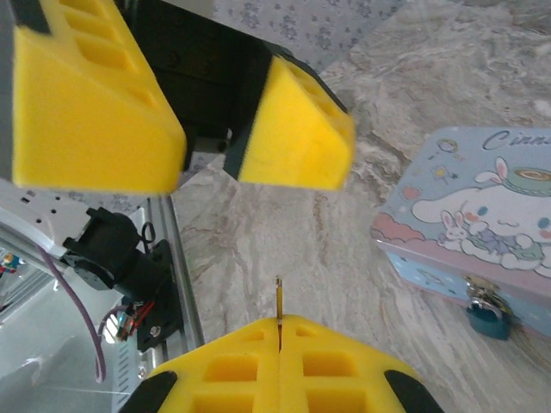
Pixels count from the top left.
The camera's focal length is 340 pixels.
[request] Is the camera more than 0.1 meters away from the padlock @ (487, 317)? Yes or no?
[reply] Yes
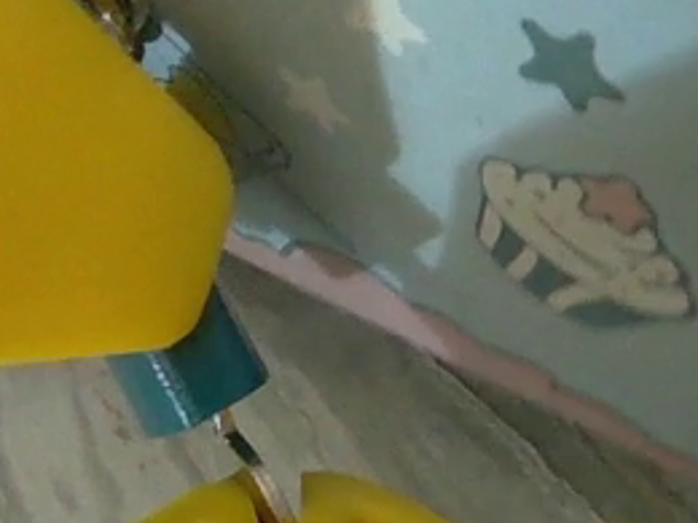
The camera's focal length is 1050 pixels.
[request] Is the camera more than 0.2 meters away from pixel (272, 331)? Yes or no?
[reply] No
